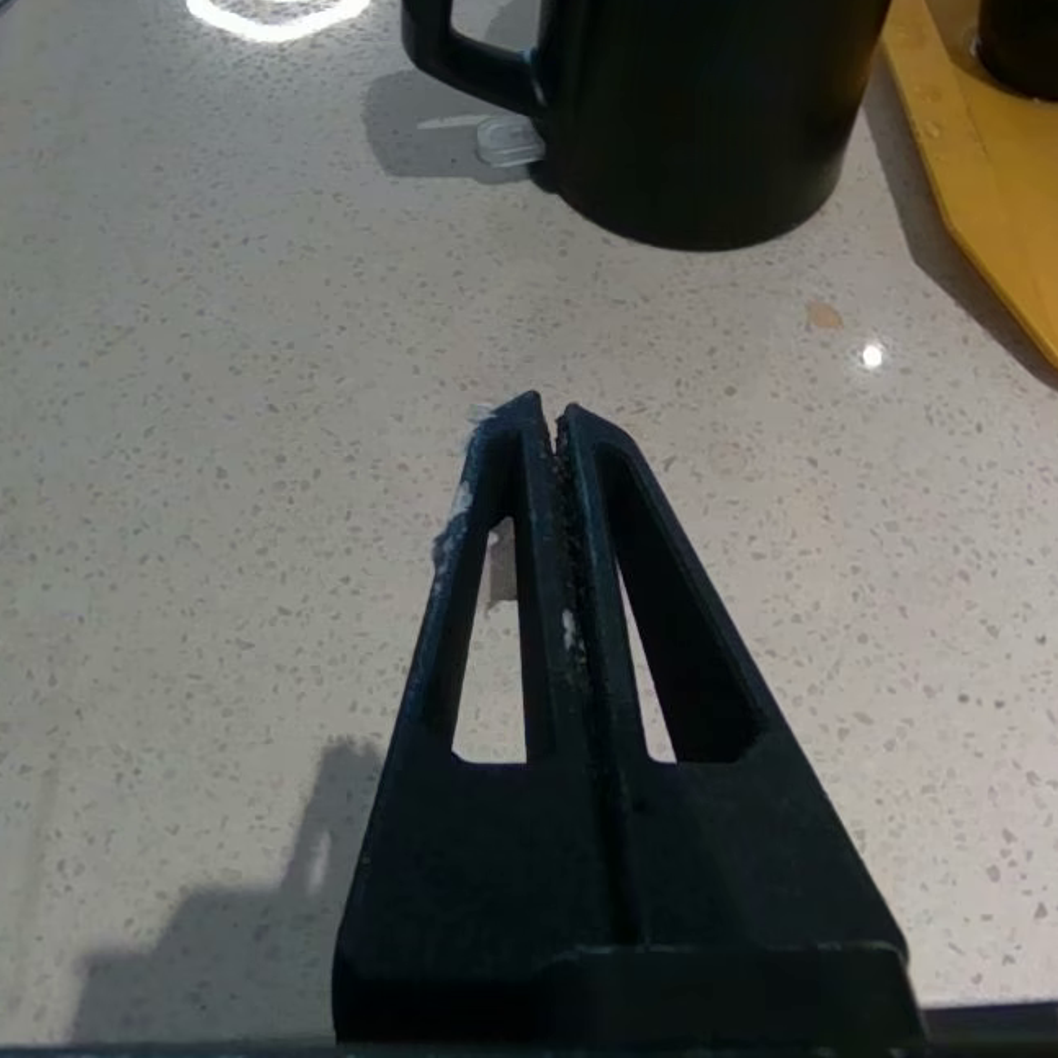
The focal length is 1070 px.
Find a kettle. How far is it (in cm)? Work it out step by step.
Location: (687, 87)
Edges: (416, 65), (870, 65)
Apparent span = 870 - 416 = 454 px
Physical span ≈ 16.6 cm
Distance from the camera = focal length × physical span / apparent span = 1070 × 16.6 / 454 = 39.1 cm
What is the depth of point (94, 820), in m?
0.31
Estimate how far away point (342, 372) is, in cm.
39.7
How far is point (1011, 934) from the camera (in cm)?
29.8
